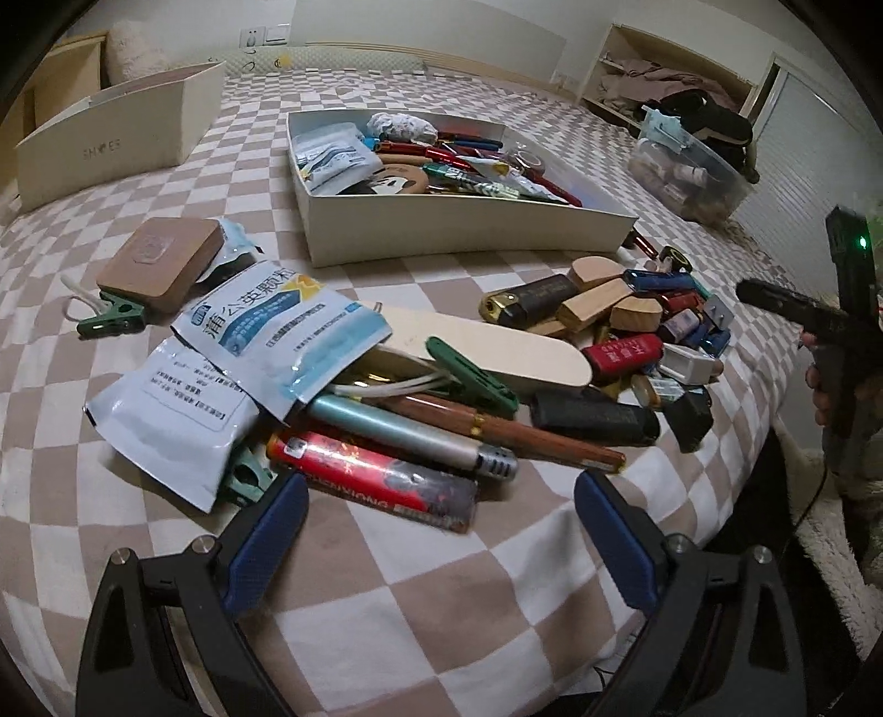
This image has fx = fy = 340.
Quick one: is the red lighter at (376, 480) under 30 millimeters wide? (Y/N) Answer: Y
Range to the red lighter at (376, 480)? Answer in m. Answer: It's 0.110 meters away.
